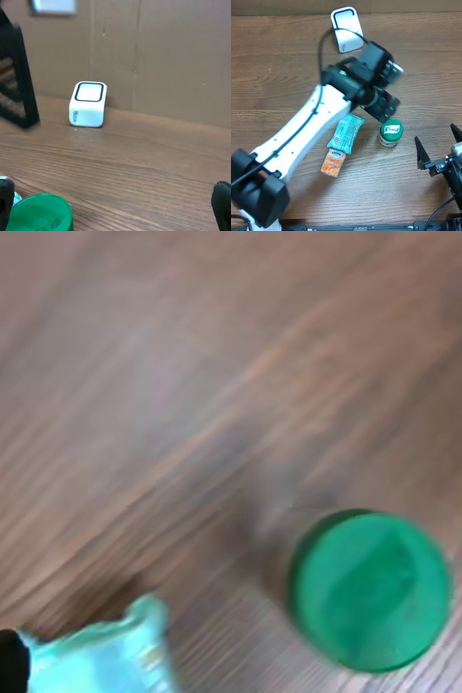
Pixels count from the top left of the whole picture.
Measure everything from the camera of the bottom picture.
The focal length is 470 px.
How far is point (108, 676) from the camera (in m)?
0.23
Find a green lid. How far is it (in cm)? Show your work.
Pixel: (370, 588)
Edge pixels: (313, 645), (425, 533)
Apparent size = √((425 - 313)² + (645 - 533)²) = 158 px
Physical size ≈ 6.5 cm
Depth = focal length × physical size / apparent size = 470 × 6.5 / 158 = 19.3 cm
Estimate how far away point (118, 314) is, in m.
0.26
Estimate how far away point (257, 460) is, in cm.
26.7
